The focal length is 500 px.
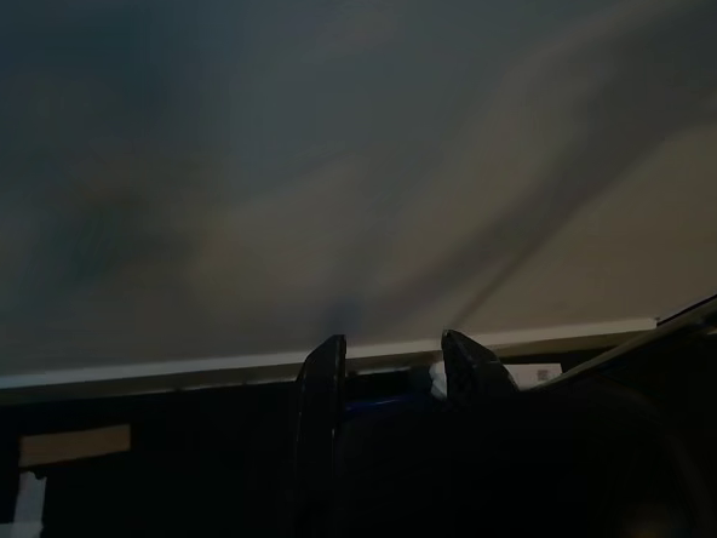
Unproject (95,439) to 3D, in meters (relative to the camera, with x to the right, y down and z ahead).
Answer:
(-0.306, 0.198, 0.566)

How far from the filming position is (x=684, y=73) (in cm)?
24.3

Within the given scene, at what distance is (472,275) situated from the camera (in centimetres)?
43.9

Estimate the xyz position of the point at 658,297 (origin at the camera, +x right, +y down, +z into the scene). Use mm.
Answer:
(346, 33, 565)

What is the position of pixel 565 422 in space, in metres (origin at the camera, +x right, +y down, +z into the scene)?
(0.032, 0.023, 0.075)

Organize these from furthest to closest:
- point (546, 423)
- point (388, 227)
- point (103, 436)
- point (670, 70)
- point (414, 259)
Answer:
point (103, 436) → point (414, 259) → point (388, 227) → point (670, 70) → point (546, 423)

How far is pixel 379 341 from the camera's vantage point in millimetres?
572

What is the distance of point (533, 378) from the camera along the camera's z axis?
0.654 metres

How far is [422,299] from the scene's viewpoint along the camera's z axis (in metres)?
0.475

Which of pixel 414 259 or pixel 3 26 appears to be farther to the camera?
pixel 414 259

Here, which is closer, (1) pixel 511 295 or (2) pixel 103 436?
(1) pixel 511 295

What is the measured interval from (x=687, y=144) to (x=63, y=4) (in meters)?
0.328

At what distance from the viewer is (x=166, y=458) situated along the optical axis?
571 millimetres

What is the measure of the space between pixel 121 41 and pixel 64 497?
1.783 feet

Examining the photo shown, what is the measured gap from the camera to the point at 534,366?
0.663m

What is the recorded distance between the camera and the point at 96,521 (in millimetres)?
537

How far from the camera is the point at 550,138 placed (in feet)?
0.910

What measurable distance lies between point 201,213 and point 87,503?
0.435 meters

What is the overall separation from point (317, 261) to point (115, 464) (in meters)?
0.388

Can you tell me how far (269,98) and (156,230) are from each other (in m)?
0.132

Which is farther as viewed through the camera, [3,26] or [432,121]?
[432,121]

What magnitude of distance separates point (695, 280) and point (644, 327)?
13.7cm

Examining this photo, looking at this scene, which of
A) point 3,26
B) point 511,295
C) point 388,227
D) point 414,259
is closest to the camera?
point 3,26
